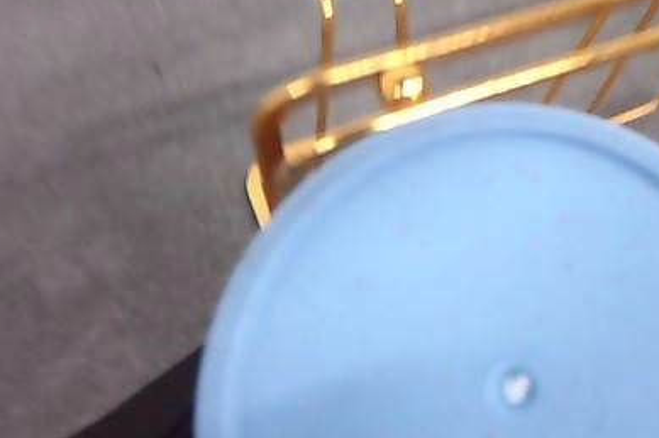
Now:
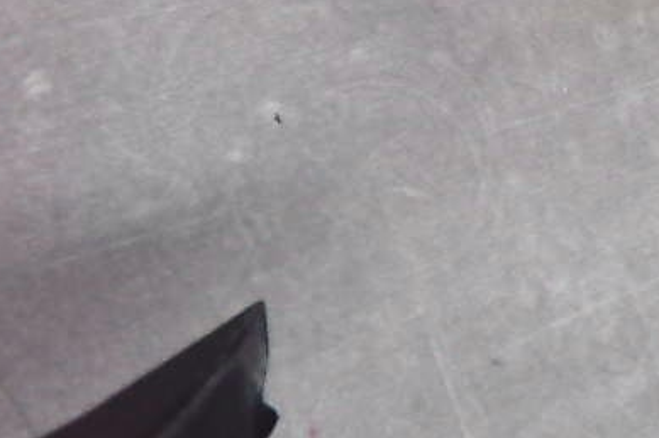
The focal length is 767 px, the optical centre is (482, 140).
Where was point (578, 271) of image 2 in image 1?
out of view
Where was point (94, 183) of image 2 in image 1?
out of view
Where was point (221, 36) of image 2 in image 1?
out of view
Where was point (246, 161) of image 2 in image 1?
out of view
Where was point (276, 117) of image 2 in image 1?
out of view
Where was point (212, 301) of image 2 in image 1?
out of view
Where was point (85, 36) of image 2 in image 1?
out of view
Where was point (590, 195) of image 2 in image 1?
out of view
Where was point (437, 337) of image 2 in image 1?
out of view
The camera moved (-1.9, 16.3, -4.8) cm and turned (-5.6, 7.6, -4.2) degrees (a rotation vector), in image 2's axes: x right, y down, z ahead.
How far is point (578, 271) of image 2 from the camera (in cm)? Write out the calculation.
Same point in image 1: out of view, so can't triangulate
Estimated depth ~ 30.8 cm
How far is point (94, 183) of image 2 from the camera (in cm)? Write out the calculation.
Same point in image 1: out of view, so can't triangulate
Estimated depth ~ 26.1 cm
